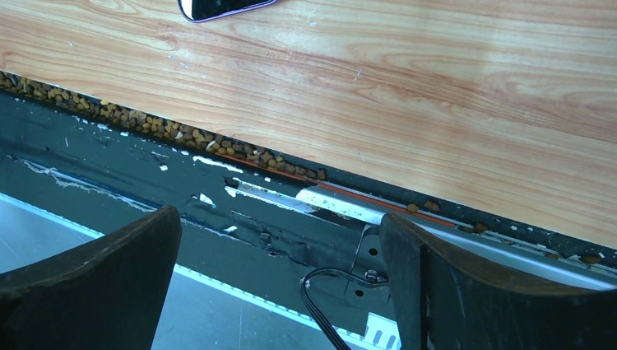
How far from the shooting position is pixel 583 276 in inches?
8.55

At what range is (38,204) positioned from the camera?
355 millimetres

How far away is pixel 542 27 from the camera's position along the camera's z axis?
0.173 m

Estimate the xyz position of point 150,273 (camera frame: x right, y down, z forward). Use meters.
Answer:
(-0.053, 0.033, 0.116)

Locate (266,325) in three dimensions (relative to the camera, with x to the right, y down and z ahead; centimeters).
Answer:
(-3.8, 13.7, 32.1)

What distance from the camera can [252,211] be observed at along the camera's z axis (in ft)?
0.901

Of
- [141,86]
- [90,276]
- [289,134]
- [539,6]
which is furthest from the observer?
[141,86]

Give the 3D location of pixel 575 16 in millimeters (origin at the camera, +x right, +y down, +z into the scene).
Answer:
(124, -74, 168)

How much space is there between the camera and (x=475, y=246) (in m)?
0.229

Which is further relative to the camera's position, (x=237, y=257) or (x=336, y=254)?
(x=237, y=257)

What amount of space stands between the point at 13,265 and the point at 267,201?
38.3cm

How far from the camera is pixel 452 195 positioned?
0.724ft

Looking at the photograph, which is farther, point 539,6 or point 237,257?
point 237,257

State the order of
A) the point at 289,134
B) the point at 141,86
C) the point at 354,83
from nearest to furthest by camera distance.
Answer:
the point at 354,83 < the point at 289,134 < the point at 141,86

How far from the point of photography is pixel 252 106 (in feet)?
0.775

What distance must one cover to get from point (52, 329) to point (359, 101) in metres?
0.183

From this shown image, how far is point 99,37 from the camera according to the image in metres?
0.250

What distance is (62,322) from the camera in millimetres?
73

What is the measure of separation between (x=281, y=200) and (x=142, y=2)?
0.166m

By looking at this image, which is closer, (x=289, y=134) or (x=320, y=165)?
(x=289, y=134)

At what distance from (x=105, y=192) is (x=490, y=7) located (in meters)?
0.325

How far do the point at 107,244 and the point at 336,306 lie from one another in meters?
0.221

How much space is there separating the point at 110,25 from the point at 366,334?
306 millimetres
